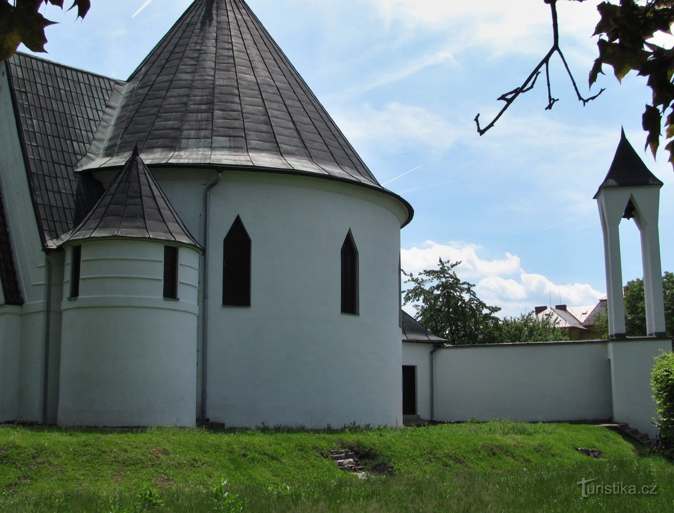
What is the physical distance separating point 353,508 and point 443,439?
7.57 m

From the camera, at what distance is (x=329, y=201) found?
67.4 feet

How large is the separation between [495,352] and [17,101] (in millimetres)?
17694

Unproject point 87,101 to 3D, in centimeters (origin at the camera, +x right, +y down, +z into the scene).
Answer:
(-768, -478, 2269)

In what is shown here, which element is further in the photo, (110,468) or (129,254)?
(129,254)

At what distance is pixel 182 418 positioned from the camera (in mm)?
16808

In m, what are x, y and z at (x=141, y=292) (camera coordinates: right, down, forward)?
(-4.40, 0.81, 16.70)

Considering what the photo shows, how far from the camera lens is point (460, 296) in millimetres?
48346

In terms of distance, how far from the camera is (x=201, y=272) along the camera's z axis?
18715 millimetres

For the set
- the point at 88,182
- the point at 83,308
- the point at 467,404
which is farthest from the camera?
the point at 467,404

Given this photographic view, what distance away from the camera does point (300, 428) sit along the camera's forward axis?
18.6 metres

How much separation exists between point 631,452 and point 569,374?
17.5 ft

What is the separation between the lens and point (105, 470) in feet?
39.4

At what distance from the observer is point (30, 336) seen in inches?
721

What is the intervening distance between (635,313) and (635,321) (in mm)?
737

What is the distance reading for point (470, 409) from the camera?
27.2 metres

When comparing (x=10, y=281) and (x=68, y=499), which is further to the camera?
(x=10, y=281)

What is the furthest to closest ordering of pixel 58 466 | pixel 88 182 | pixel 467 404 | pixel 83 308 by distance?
pixel 467 404, pixel 88 182, pixel 83 308, pixel 58 466

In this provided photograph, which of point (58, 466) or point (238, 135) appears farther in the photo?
point (238, 135)

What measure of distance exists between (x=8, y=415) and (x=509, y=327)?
130 ft

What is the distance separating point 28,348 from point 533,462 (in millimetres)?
12230

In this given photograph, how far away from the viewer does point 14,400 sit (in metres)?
18.1

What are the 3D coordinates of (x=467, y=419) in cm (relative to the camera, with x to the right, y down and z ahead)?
(465, 582, 2718)
